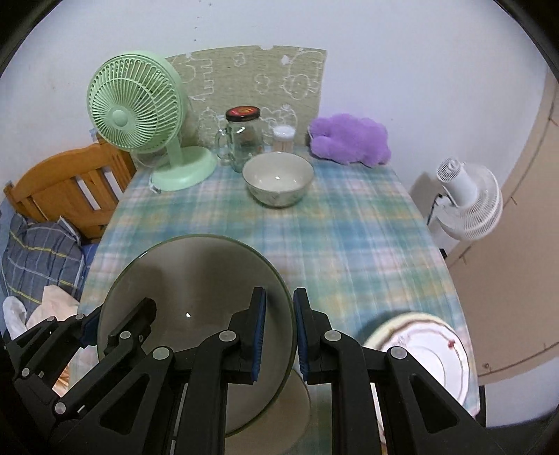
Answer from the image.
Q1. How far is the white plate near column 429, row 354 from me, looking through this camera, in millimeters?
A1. It's 213 millimeters away.

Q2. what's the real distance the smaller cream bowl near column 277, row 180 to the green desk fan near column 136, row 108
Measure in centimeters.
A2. That's roughly 29.6 centimeters.

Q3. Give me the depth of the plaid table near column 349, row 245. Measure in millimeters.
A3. 358 millimeters from the camera.

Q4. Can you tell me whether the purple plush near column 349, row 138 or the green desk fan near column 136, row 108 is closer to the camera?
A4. The green desk fan sits closer.

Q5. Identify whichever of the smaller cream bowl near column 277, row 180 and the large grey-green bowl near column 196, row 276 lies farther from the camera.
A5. Farther: the smaller cream bowl

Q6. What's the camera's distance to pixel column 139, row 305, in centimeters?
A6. Around 12.2 centimeters.

